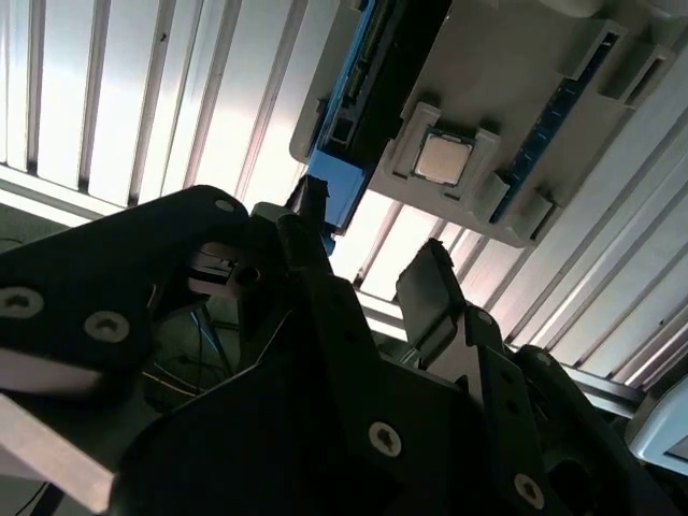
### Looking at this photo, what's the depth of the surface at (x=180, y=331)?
About 144.8 cm from the camera.

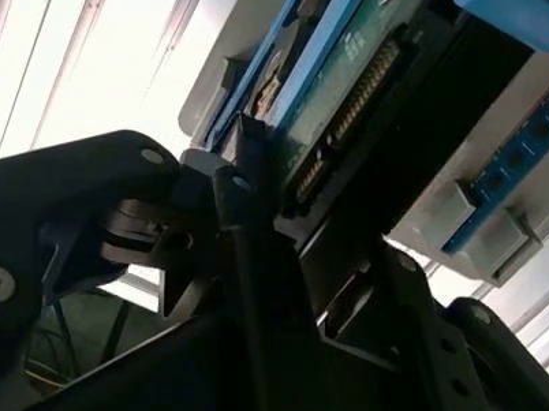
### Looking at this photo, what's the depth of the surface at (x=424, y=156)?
About 10.7 cm from the camera.

